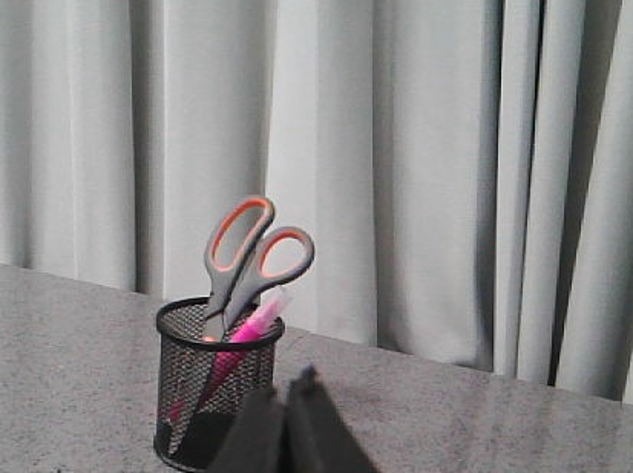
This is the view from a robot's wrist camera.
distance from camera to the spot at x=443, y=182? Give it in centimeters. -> 73.9cm
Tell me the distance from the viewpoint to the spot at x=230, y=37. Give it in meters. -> 0.753m
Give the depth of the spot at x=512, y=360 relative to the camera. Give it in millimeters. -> 734mm
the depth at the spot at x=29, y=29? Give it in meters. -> 0.848m
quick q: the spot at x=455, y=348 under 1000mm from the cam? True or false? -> True
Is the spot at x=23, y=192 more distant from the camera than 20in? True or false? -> True
